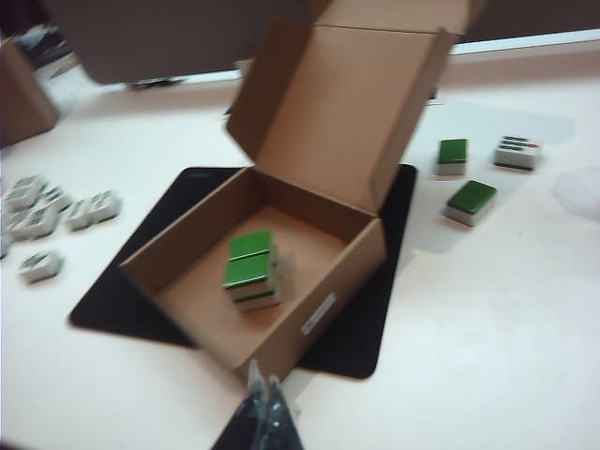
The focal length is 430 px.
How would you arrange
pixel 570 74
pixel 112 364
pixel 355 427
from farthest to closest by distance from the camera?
pixel 570 74, pixel 112 364, pixel 355 427

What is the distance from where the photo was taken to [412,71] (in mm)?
423

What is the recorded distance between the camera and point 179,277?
1.624ft

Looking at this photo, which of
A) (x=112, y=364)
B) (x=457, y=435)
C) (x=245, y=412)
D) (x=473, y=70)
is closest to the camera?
(x=245, y=412)

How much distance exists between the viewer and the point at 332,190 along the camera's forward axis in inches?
17.55

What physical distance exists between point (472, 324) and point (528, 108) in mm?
343

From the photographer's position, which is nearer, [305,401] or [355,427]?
[355,427]

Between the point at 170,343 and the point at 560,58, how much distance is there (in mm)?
657

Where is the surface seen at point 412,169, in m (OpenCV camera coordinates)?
(0.134, -0.068, 0.535)

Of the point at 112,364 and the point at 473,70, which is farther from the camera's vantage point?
the point at 473,70

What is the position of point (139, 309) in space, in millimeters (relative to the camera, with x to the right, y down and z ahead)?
(-186, 97, 479)

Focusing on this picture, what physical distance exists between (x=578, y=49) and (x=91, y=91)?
1.024 metres

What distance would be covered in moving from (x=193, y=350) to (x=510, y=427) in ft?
0.928

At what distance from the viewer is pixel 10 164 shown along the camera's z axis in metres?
0.861

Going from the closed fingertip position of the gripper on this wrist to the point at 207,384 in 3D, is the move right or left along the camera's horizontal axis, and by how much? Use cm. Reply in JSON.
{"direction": "left", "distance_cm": 8.0}

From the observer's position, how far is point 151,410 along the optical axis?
15.23 inches

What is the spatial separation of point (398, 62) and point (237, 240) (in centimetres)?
24.7

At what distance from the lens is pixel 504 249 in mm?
414

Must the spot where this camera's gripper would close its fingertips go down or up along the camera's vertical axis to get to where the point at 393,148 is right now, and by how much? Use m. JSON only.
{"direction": "up", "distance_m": 0.102}

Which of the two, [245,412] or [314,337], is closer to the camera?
[245,412]

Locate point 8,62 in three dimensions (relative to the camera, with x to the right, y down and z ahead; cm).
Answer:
(-58.5, -31.8, 83.9)

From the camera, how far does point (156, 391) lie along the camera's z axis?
399 millimetres

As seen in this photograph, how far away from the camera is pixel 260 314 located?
16.84 inches

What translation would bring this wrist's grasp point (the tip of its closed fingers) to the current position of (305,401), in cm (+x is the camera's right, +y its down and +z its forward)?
(0.9, 11.1, 26.0)

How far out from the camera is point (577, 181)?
453 mm

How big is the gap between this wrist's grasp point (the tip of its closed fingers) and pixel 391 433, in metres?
0.265

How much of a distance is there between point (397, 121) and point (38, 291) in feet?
1.619
